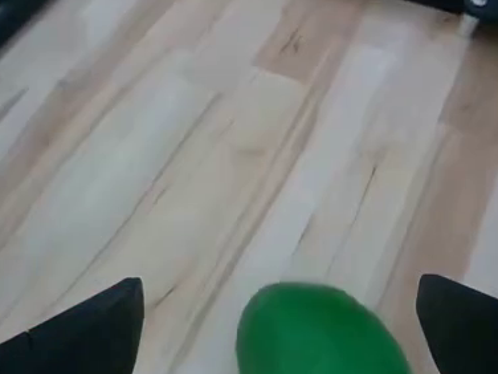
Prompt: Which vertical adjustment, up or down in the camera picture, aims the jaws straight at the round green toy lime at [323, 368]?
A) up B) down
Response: B

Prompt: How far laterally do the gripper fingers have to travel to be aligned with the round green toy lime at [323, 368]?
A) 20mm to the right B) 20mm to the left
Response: A

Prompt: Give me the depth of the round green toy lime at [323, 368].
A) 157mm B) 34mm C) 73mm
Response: A

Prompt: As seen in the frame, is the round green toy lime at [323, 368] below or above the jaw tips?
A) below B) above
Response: A

